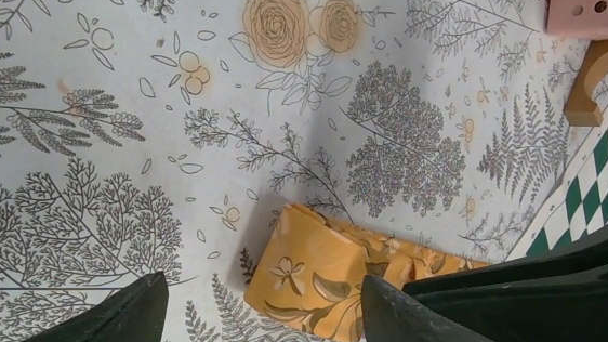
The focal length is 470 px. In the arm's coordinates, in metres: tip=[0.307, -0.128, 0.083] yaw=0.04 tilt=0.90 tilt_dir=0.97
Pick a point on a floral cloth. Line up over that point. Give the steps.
Floral cloth: pixel (321, 253)
Where the gripper would land: (163, 243)
Offset right in the picture ≈ 0.058 m
Offset up in the picture ≈ -0.005 m
Picture right, in the arm's axes = (cos(yaw), sin(yaw)) = (cos(0.04), sin(0.04)) = (0.999, 0.040)
Picture up, in the arm's axes = (-sin(yaw), cos(yaw)) = (-0.040, 0.999)
Move = offset right × picture right + offset up × picture up = 0.058 × (0.999, 0.040) + (-0.005) × (-0.040, 0.999) = (0.058, -0.003) m
Target = tip + move = (0.307, -0.128) + (0.058, -0.003) = (0.365, -0.131) m
Distance to move = √(0.058² + (-0.003)²) = 0.058 m
Already lined up (within 0.02 m)? 0.058 ≥ 0.02, so no
